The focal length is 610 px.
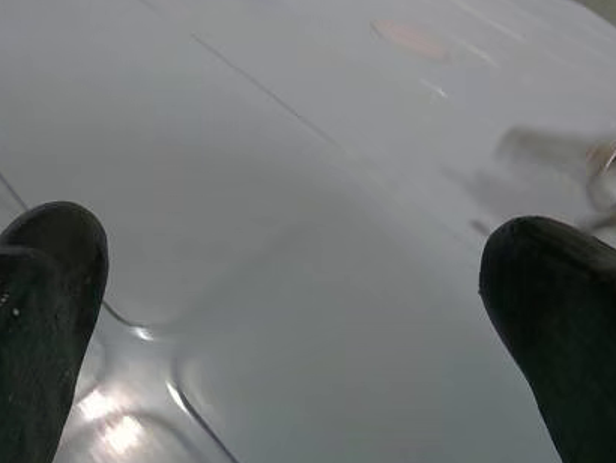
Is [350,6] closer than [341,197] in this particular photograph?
No

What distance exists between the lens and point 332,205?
0.173 metres

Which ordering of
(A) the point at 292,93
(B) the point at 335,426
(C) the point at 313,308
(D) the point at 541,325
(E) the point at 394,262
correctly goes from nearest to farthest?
(D) the point at 541,325
(B) the point at 335,426
(C) the point at 313,308
(E) the point at 394,262
(A) the point at 292,93

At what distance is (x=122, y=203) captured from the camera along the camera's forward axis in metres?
0.139

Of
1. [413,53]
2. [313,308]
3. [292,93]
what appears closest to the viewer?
[313,308]

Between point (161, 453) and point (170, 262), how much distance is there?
1.74 inches

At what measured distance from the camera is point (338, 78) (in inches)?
10.03

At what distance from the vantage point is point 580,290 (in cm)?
8.1

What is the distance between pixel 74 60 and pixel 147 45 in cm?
3.7

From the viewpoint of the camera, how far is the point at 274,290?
13.6 cm

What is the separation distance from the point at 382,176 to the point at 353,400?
0.313ft

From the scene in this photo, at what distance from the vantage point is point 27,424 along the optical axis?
0.071m

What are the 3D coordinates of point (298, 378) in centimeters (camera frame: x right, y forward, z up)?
(-0.2, 11.8, -2.8)

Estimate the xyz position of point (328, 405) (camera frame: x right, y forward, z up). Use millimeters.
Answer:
(4, 116, -32)

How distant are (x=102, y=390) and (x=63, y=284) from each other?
29 mm

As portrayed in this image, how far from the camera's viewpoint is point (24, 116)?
0.151 m

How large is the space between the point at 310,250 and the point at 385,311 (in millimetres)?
23

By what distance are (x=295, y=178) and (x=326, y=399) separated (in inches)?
3.01

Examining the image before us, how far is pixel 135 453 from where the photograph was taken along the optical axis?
0.311ft

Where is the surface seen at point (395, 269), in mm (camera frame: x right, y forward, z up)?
(22, 159, -10)

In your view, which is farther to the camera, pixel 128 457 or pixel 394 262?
pixel 394 262

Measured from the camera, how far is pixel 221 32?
0.249m

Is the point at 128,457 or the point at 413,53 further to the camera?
the point at 413,53
